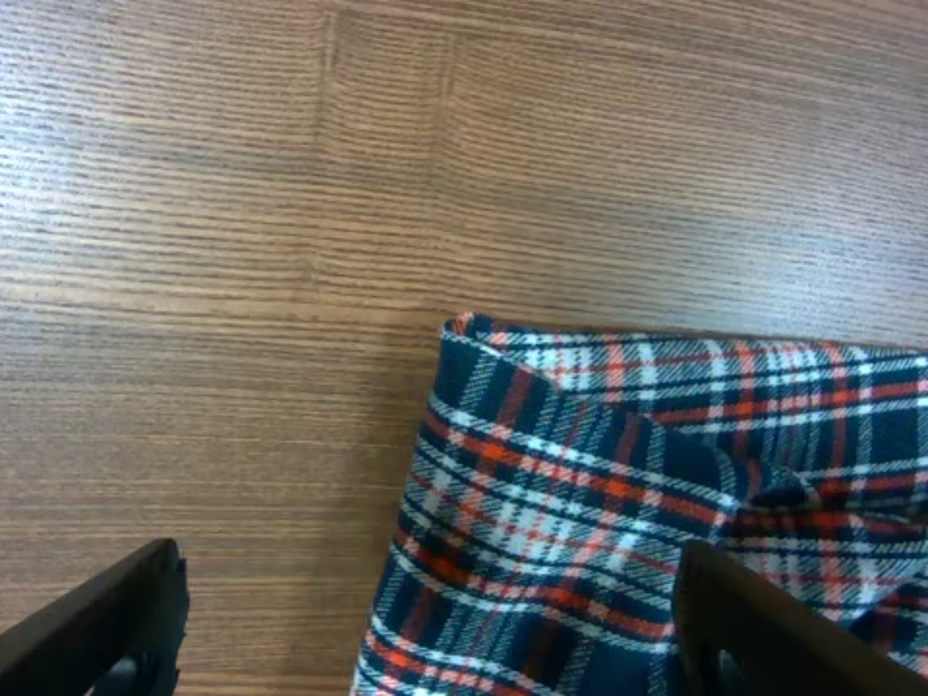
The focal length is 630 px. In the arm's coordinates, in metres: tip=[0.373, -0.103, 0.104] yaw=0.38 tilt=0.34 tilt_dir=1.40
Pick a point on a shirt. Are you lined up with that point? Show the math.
Shirt: at (689, 482)
Spot straight below the gripper: (368, 395)
Offset right in the picture ≈ 0.094 m
Offset up in the picture ≈ -0.021 m
Picture right, in the arm's axes = (cos(yaw), sin(yaw)) = (cos(0.38), sin(0.38)) = (0.929, 0.371)
Picture up, in the arm's axes = (-sin(yaw), cos(yaw)) = (-0.371, 0.929)
Move = offset right · picture right + offset up · picture up = 0.094 · (0.929, 0.371) + (-0.021) · (-0.371, 0.929) = (0.095, 0.015) m
New position = tip + move = (0.373, -0.103) + (0.095, 0.015) = (0.468, -0.088) m
Distance to move = √(0.095² + 0.015²) = 0.096 m
Lined up (within 0.02 m)? 0.096 ≥ 0.02, so no
